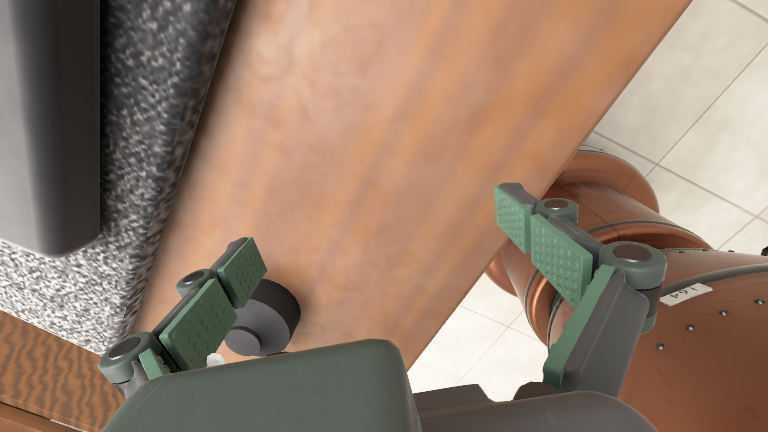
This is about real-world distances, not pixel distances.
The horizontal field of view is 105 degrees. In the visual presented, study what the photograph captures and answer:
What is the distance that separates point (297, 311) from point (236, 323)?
0.07 meters

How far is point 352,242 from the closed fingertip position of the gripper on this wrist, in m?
0.15

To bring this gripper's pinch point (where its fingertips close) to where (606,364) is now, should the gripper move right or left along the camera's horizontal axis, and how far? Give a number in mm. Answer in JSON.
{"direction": "right", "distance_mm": 57}

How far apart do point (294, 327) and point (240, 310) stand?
64 millimetres

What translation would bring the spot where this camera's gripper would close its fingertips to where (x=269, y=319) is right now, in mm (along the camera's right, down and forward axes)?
(-119, 105, 152)

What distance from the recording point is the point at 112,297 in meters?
0.34

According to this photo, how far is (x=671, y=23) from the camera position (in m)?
0.21

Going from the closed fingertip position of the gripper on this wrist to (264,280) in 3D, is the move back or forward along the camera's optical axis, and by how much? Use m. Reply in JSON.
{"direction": "forward", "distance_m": 0.176}

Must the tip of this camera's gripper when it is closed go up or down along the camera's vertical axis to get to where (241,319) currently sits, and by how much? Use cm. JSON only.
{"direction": "down", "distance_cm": 10.3}

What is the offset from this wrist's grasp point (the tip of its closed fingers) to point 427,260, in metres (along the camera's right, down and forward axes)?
(0.052, 0.039, 0.144)

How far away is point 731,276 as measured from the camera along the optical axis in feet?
1.09

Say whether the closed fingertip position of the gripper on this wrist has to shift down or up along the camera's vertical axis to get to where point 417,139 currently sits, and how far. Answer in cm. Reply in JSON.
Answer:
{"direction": "up", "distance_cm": 7.6}

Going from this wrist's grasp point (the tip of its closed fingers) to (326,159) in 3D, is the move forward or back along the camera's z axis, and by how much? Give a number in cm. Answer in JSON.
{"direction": "forward", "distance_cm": 10.8}

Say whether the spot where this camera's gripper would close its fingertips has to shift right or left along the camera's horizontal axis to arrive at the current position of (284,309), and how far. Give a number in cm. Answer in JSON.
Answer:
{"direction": "left", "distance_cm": 10.6}

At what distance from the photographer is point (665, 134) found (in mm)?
905

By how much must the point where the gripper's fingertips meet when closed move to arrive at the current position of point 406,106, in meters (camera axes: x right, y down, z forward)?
(0.025, -0.101, 0.081)

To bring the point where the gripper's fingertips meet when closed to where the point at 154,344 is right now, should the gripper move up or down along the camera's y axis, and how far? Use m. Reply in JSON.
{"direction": "down", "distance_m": 0.037}

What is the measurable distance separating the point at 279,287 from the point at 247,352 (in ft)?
0.24

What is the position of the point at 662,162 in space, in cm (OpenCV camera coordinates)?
(87.9, -16.9, 94.0)

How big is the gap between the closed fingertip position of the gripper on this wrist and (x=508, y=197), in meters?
0.07
